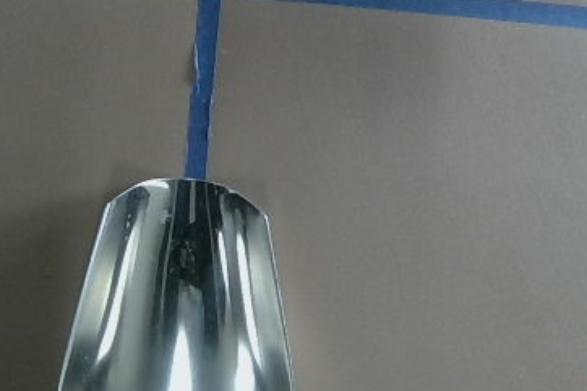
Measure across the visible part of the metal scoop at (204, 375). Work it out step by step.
True size ≈ 9.6 cm
Opposite edges: (66, 353), (290, 390)
Size in pixels = √((290 - 66)² + (390 - 353)²) = 227 px
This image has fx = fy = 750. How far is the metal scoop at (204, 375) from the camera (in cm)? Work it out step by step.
Distance from the camera = focal length · true size / size in pixels = 750 · 9.6 / 227 = 31.7 cm
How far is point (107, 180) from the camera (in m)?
0.338
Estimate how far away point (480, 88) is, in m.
0.349
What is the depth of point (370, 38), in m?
0.345
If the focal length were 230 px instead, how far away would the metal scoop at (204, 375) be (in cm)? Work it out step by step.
Distance from the camera = focal length · true size / size in pixels = 230 · 9.6 / 227 = 9.7 cm
